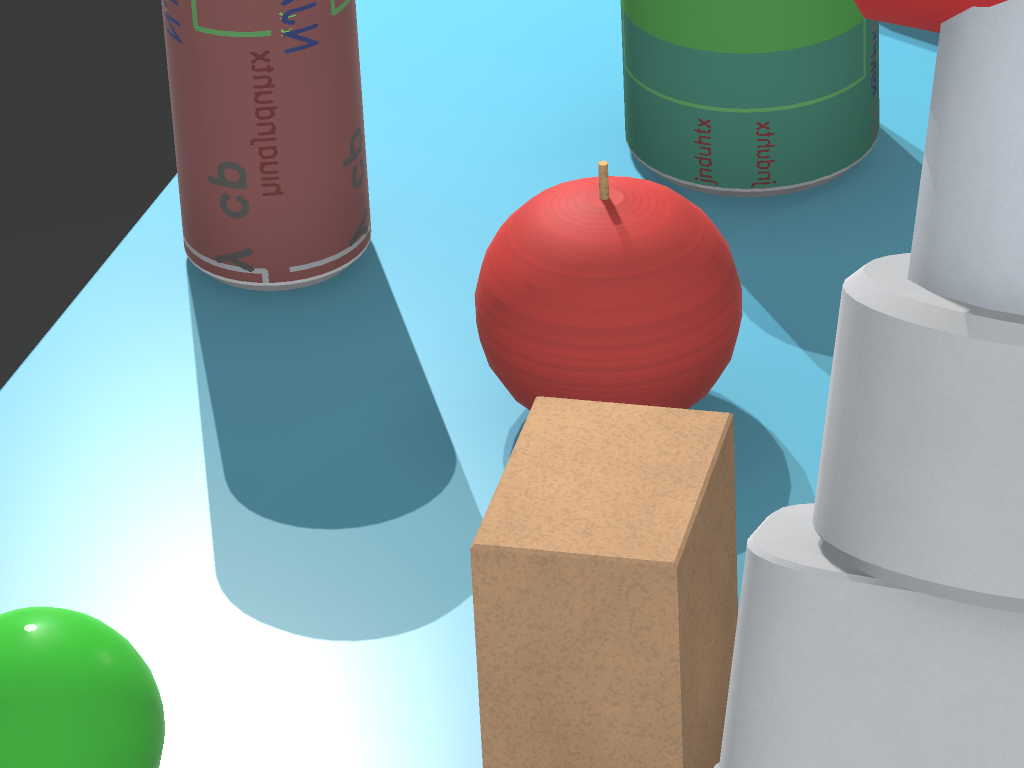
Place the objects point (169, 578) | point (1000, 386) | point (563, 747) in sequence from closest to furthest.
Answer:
point (1000, 386) → point (563, 747) → point (169, 578)

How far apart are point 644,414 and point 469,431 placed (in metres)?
0.176

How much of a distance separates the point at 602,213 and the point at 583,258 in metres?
0.016

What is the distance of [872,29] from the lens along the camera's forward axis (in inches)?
52.84

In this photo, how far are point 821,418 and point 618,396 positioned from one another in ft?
0.211

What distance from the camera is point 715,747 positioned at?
1090 millimetres

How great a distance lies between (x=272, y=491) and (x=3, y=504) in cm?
7.0

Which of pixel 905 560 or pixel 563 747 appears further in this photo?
pixel 563 747

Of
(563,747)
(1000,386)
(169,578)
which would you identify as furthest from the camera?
(169,578)

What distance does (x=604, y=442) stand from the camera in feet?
3.498

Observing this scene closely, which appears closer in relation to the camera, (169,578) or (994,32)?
(994,32)

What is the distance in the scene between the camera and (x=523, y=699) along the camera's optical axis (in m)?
1.051

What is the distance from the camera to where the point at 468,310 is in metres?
1.301

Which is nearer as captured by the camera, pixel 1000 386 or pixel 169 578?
pixel 1000 386

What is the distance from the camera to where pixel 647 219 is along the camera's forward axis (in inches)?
47.75

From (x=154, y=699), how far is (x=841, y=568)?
14.16 inches

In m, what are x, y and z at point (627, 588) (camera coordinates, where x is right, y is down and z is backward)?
(0.025, 0.045, -1.029)

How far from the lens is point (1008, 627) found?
0.745 metres

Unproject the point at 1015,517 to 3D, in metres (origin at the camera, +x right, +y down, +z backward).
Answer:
(0.078, 0.021, -0.732)

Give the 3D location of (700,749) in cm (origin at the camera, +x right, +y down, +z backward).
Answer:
(4.3, 8.3, -107.0)

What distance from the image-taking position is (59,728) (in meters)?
1.063

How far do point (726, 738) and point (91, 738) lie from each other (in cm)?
32.5

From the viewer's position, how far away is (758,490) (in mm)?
1216
